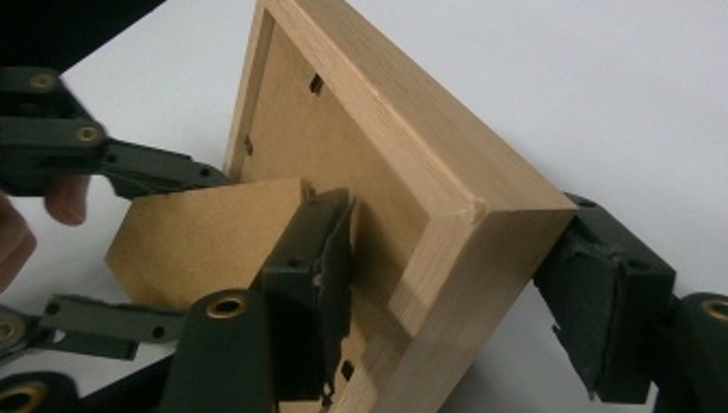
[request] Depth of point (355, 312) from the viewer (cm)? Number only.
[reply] 10.0
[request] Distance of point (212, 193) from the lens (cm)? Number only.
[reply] 14.2
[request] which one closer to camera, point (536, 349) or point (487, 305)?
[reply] point (487, 305)
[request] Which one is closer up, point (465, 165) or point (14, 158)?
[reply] point (465, 165)
